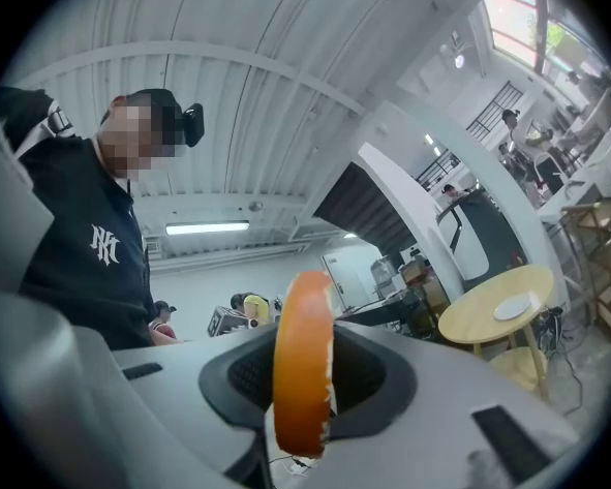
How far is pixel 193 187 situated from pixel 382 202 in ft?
9.69

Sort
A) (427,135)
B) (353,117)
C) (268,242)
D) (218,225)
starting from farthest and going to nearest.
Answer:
(427,135) > (268,242) > (218,225) > (353,117)

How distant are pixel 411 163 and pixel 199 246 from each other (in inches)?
292.65

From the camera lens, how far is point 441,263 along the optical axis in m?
1.25

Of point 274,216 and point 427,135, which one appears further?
point 427,135

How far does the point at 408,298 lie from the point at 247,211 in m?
2.47

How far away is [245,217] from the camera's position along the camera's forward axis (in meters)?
2.60

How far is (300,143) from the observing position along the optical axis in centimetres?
177.3

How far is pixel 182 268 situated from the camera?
2562 millimetres

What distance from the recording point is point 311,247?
4.32 meters

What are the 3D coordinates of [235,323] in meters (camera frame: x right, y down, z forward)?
(-0.141, 0.157, 0.279)

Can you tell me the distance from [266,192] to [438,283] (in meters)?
2.50

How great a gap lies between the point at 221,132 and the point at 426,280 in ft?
9.48

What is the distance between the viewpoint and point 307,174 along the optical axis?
2.28m

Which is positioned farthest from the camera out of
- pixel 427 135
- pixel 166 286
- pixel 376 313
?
pixel 427 135

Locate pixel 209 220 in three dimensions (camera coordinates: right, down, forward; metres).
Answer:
(-1.553, -0.390, 2.300)

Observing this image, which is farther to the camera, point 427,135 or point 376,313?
point 427,135

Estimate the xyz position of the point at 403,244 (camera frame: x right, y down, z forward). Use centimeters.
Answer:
(152.0, -0.6, 219.2)

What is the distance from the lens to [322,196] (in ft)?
8.23

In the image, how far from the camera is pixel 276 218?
2.97m

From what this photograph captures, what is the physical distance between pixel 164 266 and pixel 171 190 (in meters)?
1.44

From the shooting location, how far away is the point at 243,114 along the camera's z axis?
1.24 metres

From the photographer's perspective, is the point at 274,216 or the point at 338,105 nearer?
the point at 338,105
